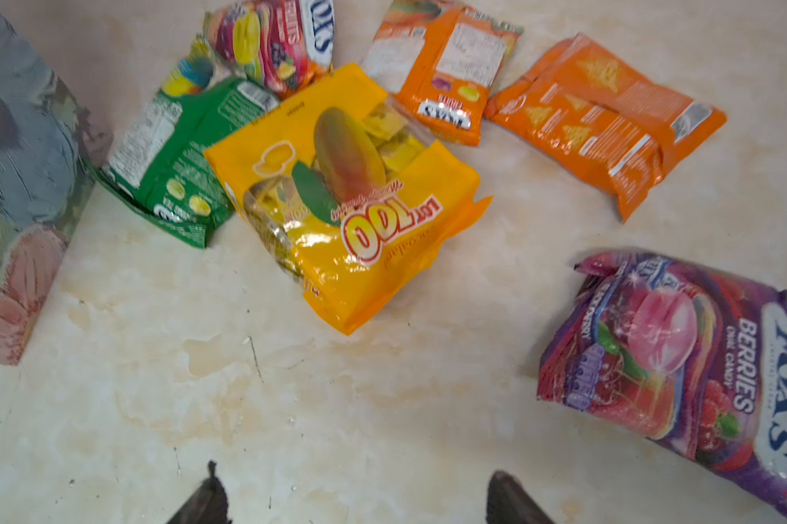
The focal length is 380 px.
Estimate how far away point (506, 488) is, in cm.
8.4
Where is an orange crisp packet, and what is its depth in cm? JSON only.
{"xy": [439, 50], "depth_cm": 32.8}
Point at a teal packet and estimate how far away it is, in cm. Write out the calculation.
Position in the image: (157, 173)
Edges: (144, 217), (248, 81)
Apparent size = √((248 - 144)² + (217 - 81)²) = 171 px
True size ≈ 13.7 cm
Distance from the camera = focal length · true size / apparent size = 380 · 13.7 / 171 = 30.4 cm
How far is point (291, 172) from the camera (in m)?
0.260
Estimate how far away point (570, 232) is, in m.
0.295
